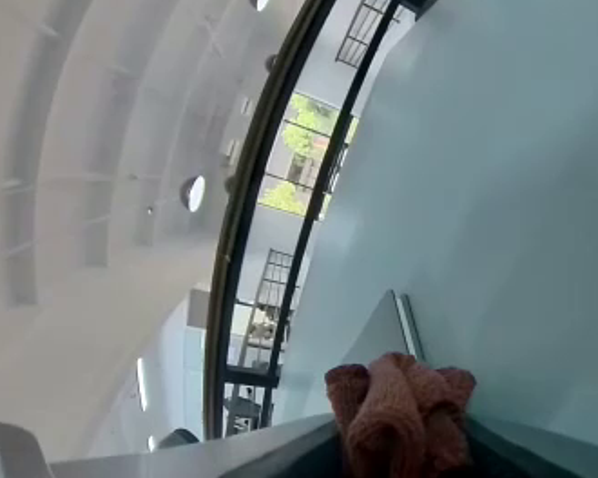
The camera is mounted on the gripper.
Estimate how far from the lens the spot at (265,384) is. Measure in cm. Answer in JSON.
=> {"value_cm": 98}
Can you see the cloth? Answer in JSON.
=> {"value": true}
